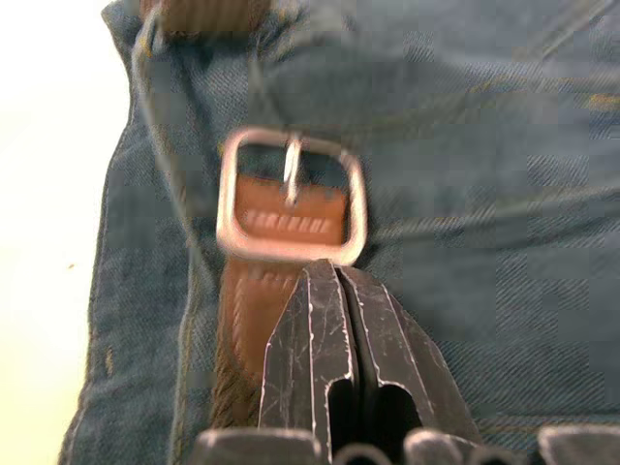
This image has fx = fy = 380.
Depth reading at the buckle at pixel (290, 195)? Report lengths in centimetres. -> Close to 11.1 cm.
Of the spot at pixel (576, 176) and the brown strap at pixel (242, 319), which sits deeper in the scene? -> Farther: the spot at pixel (576, 176)
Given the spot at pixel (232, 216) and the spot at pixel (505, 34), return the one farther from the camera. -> The spot at pixel (505, 34) is further.
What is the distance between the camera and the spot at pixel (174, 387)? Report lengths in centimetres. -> Estimated at 9.6 cm.
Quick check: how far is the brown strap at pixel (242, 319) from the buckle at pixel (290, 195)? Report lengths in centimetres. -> Estimated: 3.8 cm.
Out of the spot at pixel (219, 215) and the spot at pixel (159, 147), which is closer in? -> The spot at pixel (219, 215).
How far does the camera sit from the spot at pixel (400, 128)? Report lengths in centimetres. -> Estimated at 13.3 cm.
